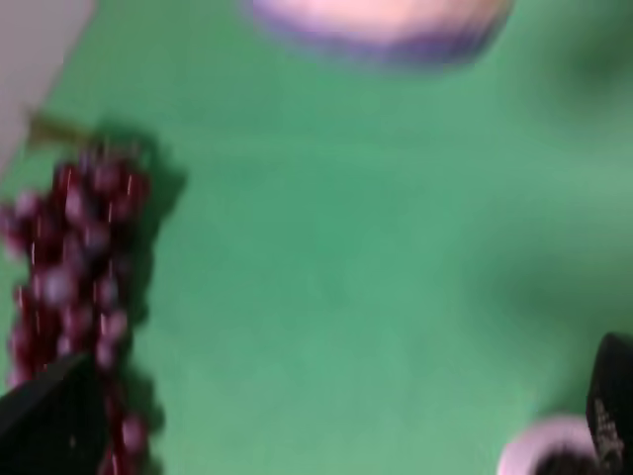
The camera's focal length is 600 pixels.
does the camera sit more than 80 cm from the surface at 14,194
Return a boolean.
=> False
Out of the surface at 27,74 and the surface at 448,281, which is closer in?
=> The surface at 448,281.
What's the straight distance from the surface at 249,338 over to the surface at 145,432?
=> 7.8 cm.
